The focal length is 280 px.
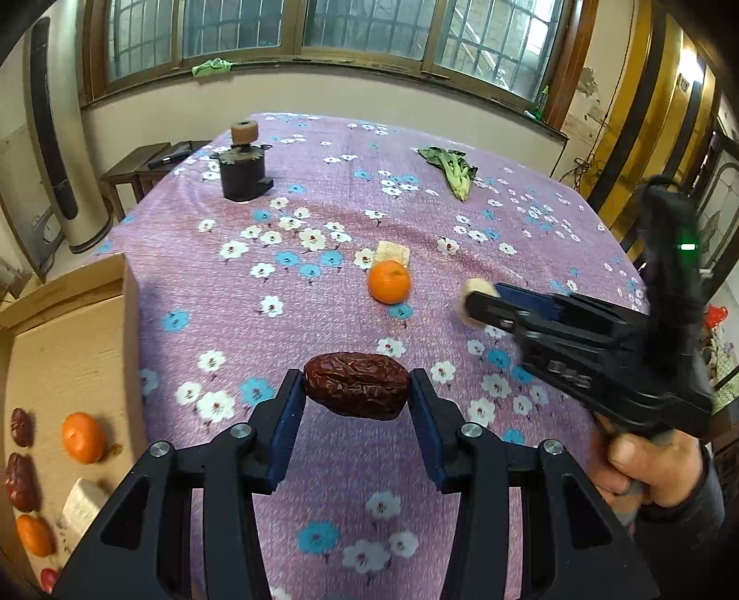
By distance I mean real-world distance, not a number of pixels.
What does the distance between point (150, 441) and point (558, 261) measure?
49.6 centimetres

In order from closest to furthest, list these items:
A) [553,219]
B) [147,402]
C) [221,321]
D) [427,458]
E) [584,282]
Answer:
[427,458] < [147,402] < [221,321] < [584,282] < [553,219]

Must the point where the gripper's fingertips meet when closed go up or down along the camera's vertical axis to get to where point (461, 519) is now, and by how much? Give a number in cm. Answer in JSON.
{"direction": "down", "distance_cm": 1.8}

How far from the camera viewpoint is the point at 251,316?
21.2 centimetres

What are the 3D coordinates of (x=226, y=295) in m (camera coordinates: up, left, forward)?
(0.006, 0.108, 0.221)

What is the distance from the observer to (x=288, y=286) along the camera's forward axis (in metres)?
0.237

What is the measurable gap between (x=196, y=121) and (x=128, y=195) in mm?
544

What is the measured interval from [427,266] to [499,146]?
1.259 metres

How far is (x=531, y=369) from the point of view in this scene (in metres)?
0.113

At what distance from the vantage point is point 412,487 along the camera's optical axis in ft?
0.485

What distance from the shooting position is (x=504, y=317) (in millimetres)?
156

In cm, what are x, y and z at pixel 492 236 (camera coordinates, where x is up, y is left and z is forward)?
(8.8, -18.0, 33.8)

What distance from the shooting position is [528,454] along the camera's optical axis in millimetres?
66

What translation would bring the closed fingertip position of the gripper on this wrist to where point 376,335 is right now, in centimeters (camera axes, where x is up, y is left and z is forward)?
(0.9, -1.6, 8.8)

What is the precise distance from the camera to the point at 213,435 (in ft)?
0.495

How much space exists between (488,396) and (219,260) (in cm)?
26.2

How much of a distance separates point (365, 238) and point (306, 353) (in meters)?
0.139

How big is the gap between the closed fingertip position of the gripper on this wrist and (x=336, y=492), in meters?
0.079

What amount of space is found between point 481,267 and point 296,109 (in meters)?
1.221

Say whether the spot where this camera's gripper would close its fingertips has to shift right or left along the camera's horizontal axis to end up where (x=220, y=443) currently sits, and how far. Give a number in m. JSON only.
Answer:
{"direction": "left", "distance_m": 0.039}

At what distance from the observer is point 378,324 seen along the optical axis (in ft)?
0.741

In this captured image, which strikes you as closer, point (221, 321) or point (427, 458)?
point (427, 458)

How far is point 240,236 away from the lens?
269mm

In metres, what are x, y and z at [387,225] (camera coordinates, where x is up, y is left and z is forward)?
(0.082, -0.033, 0.290)

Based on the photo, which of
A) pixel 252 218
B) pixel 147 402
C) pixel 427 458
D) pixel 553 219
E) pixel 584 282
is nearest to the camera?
pixel 427 458

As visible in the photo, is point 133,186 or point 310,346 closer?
point 310,346

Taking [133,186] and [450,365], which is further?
[133,186]
